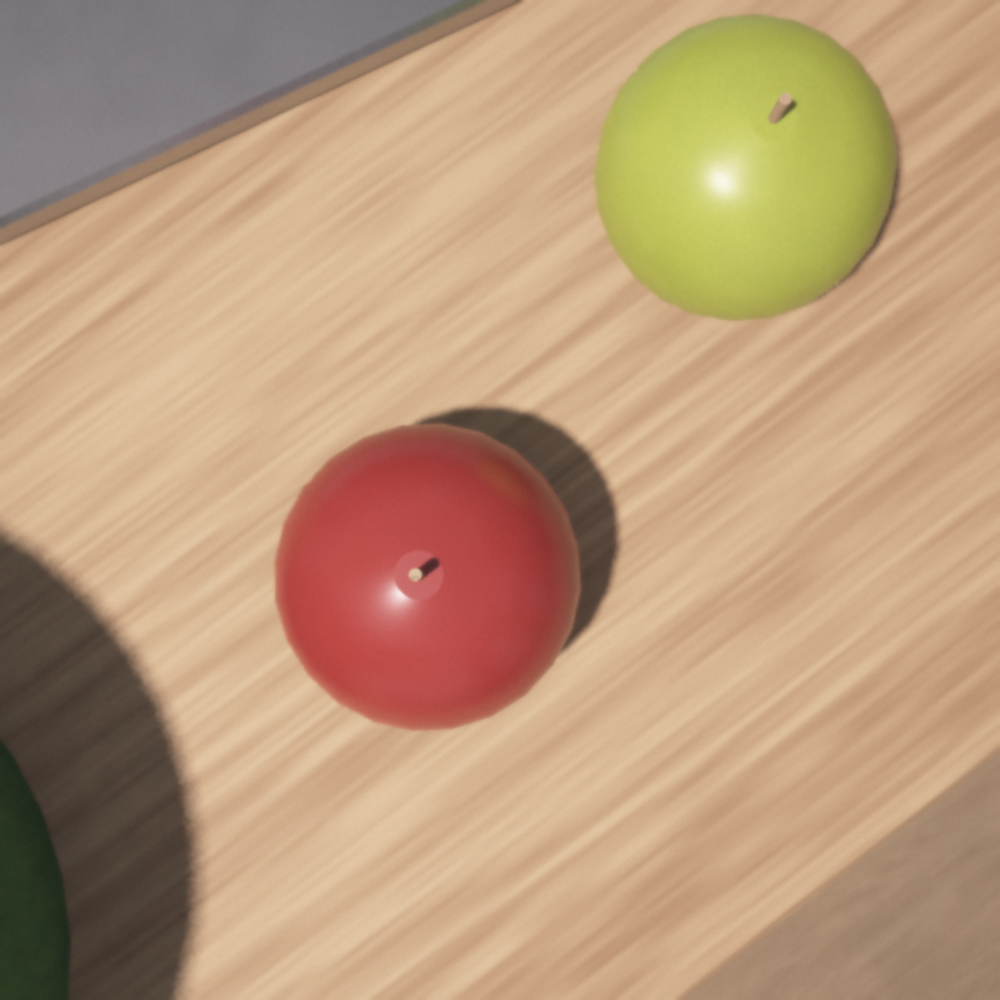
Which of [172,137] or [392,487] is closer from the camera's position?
[392,487]

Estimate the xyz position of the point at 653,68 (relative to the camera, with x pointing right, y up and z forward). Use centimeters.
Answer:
(3.5, 9.9, 26.3)

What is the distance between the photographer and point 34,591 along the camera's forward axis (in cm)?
30.8

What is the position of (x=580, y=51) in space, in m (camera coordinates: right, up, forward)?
(0.022, 0.124, 0.319)

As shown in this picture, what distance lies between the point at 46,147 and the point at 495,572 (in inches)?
6.76

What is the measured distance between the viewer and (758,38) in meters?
0.256

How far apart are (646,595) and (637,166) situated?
0.112 metres

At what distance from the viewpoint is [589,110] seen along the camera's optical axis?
12.50 inches

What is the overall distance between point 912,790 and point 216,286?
0.230m

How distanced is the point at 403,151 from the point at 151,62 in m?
0.070

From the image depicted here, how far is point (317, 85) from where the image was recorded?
311 millimetres

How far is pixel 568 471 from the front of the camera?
1.019ft

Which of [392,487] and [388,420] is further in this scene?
[388,420]

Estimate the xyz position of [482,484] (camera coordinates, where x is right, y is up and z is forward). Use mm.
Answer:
(-4, 3, 250)

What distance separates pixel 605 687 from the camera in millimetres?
306

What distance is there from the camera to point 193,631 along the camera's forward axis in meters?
0.307

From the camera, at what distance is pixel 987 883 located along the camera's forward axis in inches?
35.31

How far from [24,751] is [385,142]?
19.1cm

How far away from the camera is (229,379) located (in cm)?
31.2

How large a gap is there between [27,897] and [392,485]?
0.455 ft
